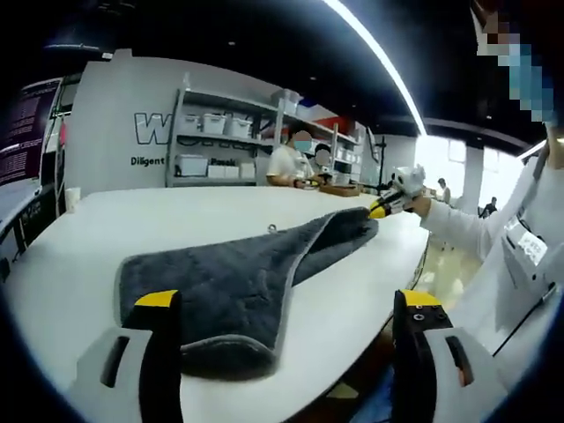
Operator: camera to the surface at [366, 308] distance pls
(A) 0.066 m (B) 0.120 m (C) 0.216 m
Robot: C
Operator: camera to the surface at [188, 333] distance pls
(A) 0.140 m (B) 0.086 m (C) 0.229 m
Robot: A
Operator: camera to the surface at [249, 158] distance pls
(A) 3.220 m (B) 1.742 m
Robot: A
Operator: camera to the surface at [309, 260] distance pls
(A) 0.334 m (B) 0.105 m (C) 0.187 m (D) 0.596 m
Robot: A
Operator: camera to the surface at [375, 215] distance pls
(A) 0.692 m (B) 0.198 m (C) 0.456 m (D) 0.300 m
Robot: C
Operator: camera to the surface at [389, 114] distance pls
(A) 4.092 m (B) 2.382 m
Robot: A
